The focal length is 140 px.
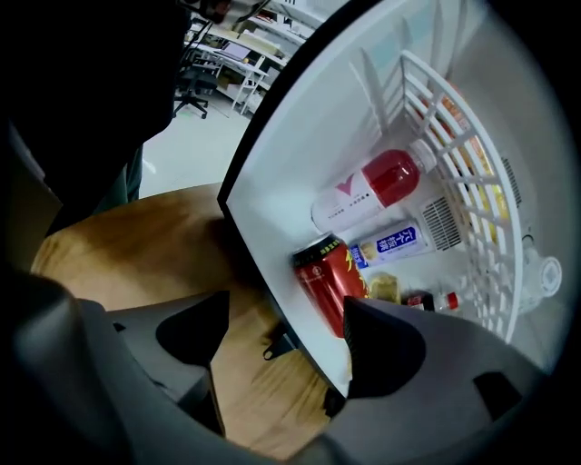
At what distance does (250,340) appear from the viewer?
0.482ft

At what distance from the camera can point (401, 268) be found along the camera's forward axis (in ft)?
0.727

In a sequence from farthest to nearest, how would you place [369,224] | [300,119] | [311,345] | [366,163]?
[369,224], [366,163], [311,345], [300,119]

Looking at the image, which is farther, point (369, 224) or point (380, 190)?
point (369, 224)

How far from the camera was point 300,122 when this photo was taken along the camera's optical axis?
97 mm

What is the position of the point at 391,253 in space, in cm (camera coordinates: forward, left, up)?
(19.0, -16.4, -3.8)

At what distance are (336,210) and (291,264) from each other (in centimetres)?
10.0

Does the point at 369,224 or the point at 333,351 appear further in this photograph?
the point at 369,224

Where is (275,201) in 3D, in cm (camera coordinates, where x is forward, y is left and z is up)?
(18.0, 2.0, 3.9)

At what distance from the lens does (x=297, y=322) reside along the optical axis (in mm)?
142

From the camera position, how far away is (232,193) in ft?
0.489

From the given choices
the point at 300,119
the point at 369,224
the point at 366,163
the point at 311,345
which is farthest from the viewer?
the point at 369,224

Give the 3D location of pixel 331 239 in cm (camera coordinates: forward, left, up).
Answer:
(13.3, -4.2, -0.9)

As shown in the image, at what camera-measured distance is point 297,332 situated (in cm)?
13.9

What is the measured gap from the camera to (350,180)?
0.565 feet

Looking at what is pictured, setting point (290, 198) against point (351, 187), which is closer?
point (351, 187)

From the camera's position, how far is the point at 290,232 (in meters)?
0.176

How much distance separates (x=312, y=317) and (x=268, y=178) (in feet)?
0.572

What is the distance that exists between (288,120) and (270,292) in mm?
168

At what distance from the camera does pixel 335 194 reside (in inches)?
7.47

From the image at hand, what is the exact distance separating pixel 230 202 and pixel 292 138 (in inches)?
3.89

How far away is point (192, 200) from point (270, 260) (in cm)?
13.8

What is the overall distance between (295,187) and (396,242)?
180mm
